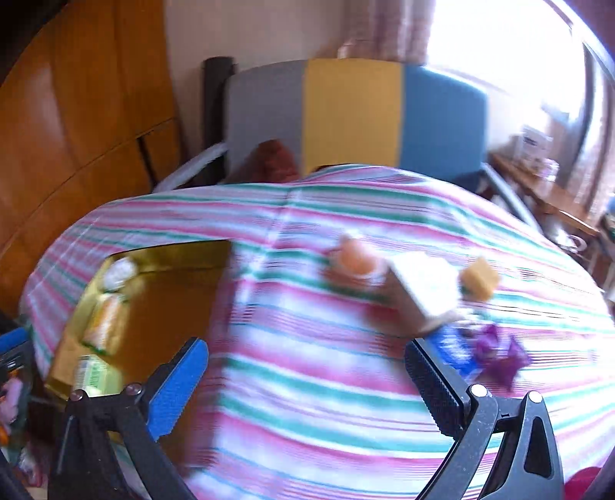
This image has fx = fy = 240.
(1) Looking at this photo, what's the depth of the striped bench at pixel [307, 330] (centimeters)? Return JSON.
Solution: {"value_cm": 27.0}
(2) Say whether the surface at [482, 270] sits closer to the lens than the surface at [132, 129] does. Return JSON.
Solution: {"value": true}
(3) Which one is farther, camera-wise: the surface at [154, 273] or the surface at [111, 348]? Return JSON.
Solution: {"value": "surface at [154, 273]"}
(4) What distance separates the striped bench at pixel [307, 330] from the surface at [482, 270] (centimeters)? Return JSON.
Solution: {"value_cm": 27.4}
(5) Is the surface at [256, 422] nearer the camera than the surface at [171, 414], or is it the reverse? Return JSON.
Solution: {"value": "surface at [171, 414]"}
